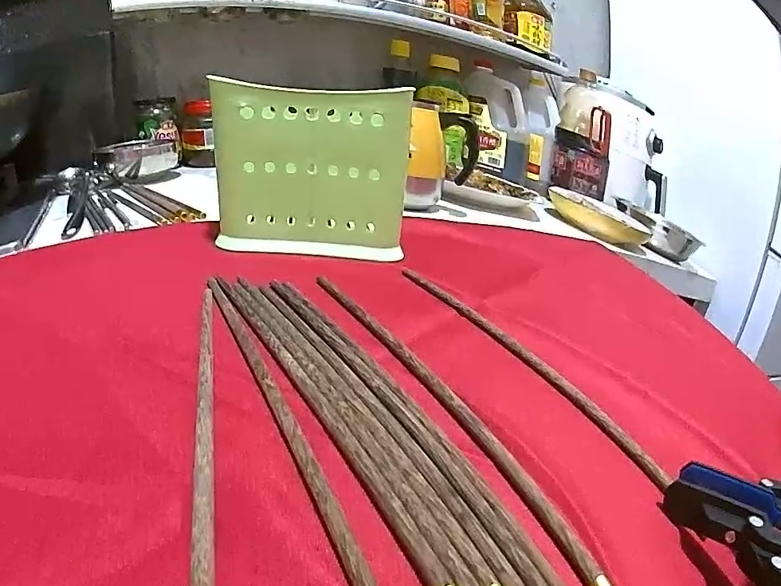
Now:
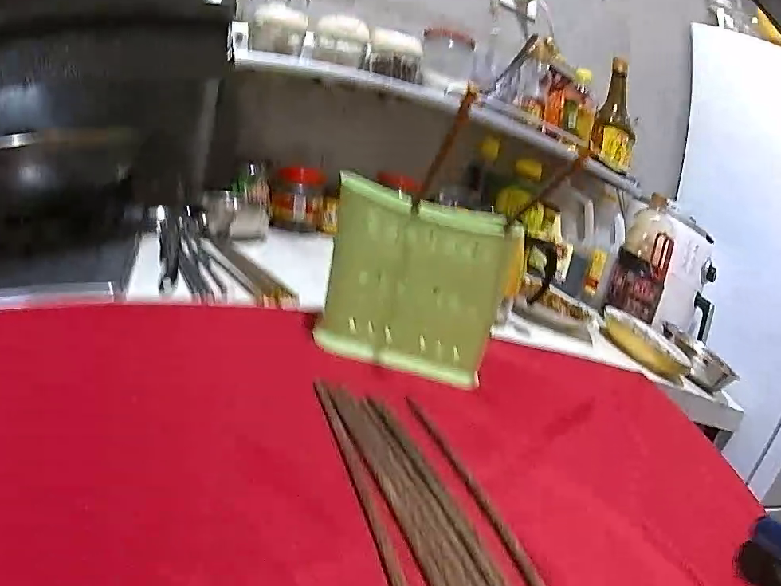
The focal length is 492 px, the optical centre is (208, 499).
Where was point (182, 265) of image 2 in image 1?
[89, 212]
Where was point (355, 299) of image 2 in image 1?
[247, 192]
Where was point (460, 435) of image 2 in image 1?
[381, 306]
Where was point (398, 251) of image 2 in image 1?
[284, 135]
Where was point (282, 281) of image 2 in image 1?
[190, 205]
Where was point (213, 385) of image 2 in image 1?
[103, 304]
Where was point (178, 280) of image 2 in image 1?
[83, 225]
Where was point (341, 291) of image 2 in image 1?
[231, 187]
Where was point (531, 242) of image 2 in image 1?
[447, 120]
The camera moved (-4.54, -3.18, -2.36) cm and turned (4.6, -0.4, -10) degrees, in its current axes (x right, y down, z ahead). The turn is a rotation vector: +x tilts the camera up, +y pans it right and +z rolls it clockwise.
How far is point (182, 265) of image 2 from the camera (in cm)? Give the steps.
Match in image 1: (89, 212)
Lens distortion: too large to triangulate
Depth ~ 51.6 cm
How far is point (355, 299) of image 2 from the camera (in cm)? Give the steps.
Match in image 1: (247, 192)
Lens distortion: too large to triangulate
Depth ~ 33.6 cm
